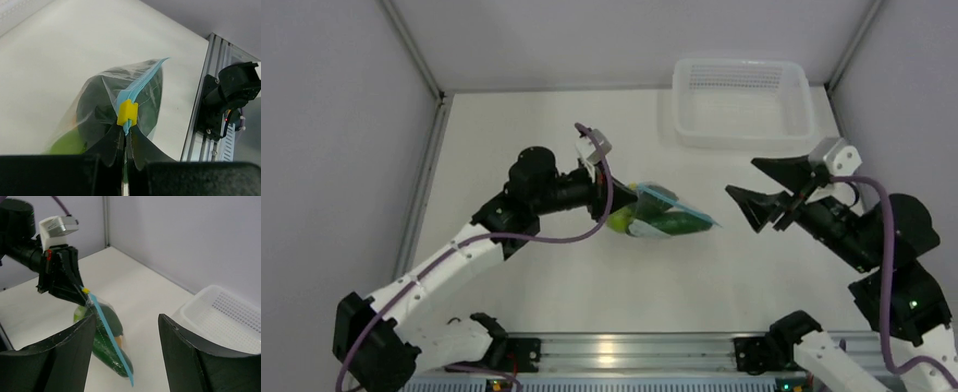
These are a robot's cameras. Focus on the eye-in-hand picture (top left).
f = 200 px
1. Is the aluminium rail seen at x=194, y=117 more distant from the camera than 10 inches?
Yes
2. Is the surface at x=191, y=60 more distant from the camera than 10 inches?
Yes
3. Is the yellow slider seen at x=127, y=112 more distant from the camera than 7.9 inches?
No
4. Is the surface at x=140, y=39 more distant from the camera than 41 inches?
No
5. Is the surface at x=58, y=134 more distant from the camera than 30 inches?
No
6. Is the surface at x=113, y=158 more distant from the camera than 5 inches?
No
